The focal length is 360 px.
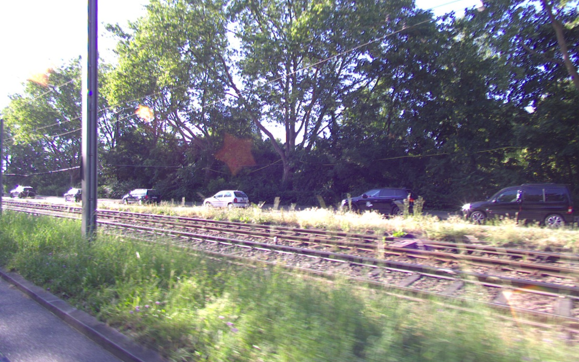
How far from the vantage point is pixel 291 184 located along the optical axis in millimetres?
30824

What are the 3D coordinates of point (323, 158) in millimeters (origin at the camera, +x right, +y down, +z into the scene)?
(2357, -1571, 25149)

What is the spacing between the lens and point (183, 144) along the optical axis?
4087 cm

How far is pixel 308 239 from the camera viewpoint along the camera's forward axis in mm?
11355

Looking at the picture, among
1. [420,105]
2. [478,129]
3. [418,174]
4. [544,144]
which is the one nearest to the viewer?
[544,144]

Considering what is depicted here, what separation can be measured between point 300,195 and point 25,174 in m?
66.0

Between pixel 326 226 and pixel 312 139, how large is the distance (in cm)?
1350

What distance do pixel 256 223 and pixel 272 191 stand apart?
16.7m

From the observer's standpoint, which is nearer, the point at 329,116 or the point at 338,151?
the point at 338,151

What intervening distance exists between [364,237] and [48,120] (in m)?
50.8

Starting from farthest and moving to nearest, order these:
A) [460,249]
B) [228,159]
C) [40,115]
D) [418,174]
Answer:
[40,115]
[228,159]
[418,174]
[460,249]

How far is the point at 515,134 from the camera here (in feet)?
72.9

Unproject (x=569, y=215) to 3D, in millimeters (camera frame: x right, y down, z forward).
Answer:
(10684, 1262, 13950)

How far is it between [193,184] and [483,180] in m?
26.7

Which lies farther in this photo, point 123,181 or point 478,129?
point 123,181

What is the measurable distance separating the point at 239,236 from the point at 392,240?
15.0 ft

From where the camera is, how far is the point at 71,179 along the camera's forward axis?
55639 mm

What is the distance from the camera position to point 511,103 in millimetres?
24351

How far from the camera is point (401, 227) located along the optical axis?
34.9 feet

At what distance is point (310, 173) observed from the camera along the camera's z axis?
31.1 meters

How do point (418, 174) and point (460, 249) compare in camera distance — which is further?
point (418, 174)

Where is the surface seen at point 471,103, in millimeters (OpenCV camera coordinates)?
(11613, -4788, 23108)

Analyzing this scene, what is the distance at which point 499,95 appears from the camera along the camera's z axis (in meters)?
23.3
